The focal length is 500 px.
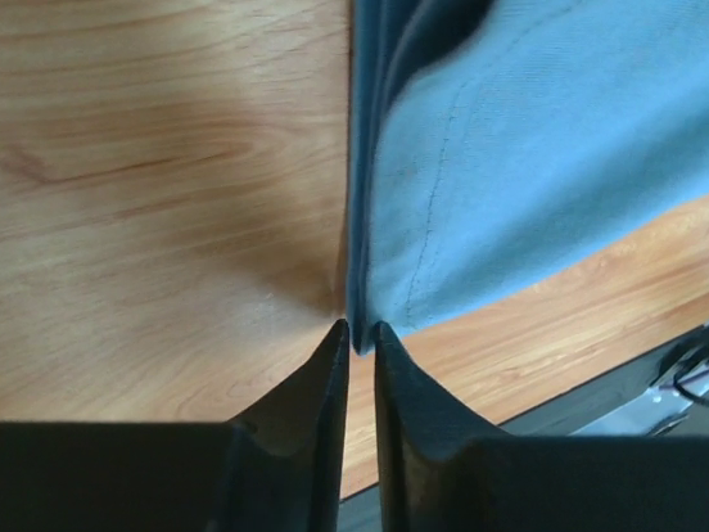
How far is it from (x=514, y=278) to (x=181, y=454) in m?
0.165

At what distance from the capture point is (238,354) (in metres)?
0.145

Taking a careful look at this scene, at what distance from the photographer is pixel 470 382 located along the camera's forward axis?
25.6cm

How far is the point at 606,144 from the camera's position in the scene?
148mm

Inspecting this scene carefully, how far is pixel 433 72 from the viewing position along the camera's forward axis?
0.097 meters

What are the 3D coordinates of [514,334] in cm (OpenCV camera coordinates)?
(7.6, 3.3, 23.7)

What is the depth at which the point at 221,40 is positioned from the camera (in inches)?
3.20

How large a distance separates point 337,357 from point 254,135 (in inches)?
2.05

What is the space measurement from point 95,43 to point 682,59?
0.462ft

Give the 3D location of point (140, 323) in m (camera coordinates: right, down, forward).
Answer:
(-0.050, 0.013, 0.118)

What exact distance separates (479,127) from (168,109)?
0.068 meters

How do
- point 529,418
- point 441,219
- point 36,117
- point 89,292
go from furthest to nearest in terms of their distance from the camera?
point 529,418 > point 441,219 > point 89,292 > point 36,117

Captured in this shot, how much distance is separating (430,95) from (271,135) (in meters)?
0.033

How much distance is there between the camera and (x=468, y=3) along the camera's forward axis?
0.292 ft

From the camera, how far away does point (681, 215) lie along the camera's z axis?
8.97 inches

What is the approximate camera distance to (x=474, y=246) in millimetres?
155

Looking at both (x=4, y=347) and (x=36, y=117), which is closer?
(x=36, y=117)

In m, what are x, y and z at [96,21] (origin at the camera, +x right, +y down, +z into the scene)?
(-0.037, -0.035, 0.071)

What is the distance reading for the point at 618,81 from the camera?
12.6 cm

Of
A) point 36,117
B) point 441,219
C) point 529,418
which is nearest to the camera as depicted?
point 36,117

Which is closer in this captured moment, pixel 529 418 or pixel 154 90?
pixel 154 90

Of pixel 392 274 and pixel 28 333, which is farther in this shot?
pixel 392 274

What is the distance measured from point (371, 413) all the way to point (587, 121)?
0.489ft
